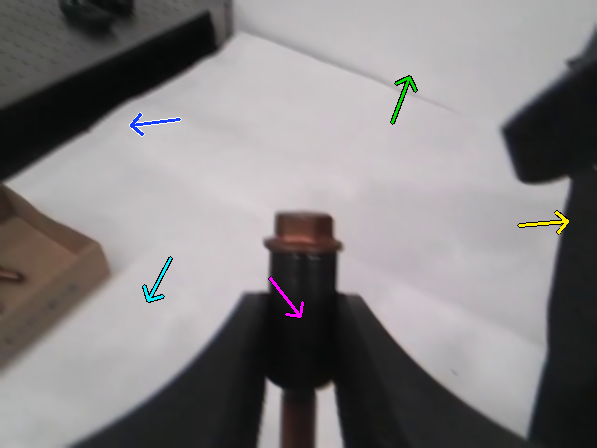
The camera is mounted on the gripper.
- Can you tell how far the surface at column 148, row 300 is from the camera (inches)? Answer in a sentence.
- The range from the camera to the surface at column 148, row 300 is 17.3 inches.
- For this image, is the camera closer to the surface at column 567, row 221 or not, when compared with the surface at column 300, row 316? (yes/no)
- No.
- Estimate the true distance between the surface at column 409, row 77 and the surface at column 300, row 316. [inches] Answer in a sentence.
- The surface at column 409, row 77 and the surface at column 300, row 316 are 27.4 inches apart.
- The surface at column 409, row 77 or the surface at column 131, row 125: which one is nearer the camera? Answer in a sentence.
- Looking at the surface at column 409, row 77 and the surface at column 131, row 125, what sits nearer the lens is the surface at column 131, row 125.
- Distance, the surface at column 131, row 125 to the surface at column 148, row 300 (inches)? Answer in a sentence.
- The Euclidean distance from the surface at column 131, row 125 to the surface at column 148, row 300 measures 11.1 inches.
